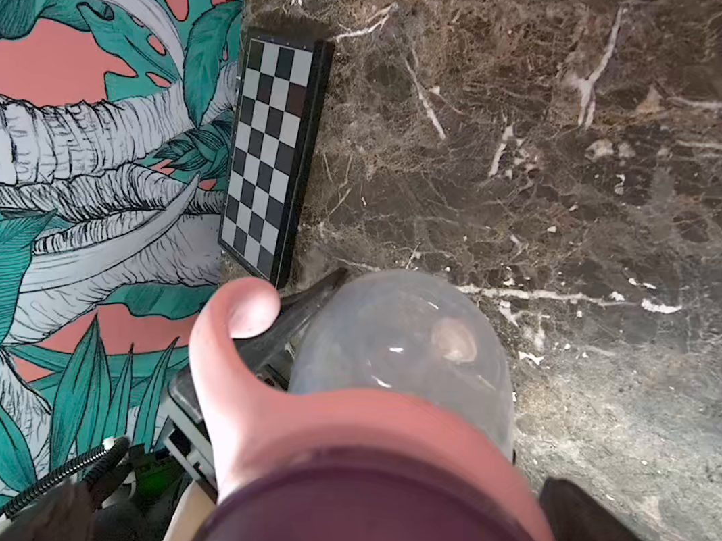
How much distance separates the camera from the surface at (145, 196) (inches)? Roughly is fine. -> 25
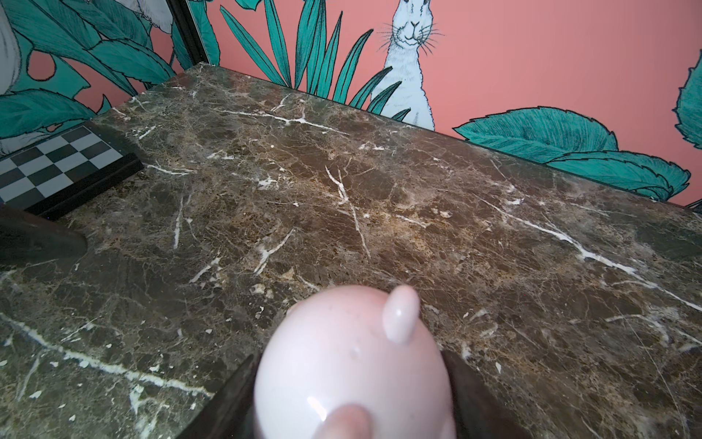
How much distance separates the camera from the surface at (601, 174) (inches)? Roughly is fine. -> 16
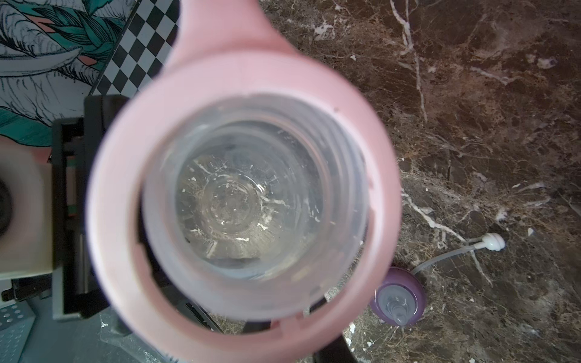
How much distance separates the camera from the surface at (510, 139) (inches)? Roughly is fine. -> 9
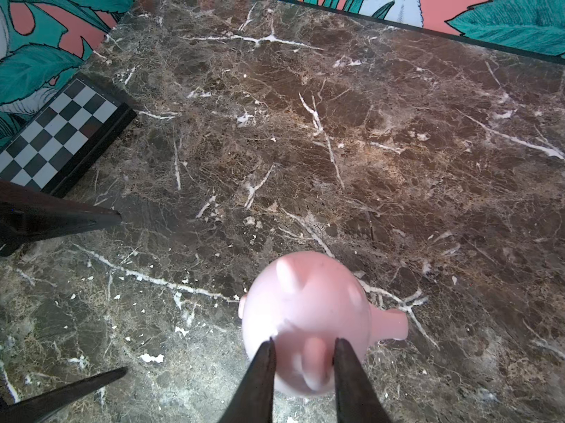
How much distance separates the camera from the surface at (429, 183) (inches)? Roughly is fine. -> 11
